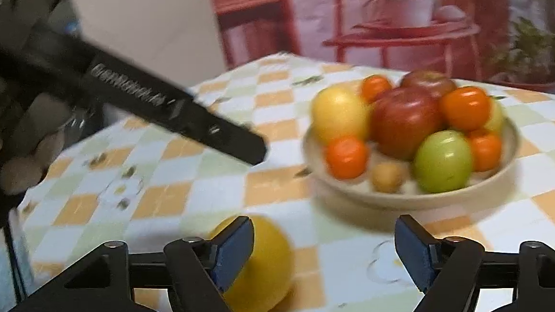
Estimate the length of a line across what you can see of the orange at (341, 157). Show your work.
True span ≈ 3.5 cm
Endpoints: (325, 157), (368, 157)
Apparent span = 368 - 325 = 43 px
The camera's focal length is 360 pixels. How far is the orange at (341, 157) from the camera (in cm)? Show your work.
Depth = focal length * true span / apparent span = 360 * 3.5 / 43 = 29.3 cm
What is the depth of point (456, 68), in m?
1.002
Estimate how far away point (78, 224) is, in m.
0.285
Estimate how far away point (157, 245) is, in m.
0.253
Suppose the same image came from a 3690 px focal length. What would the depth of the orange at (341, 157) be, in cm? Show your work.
Depth = focal length * true span / apparent span = 3690 * 3.5 / 43 = 300.3 cm
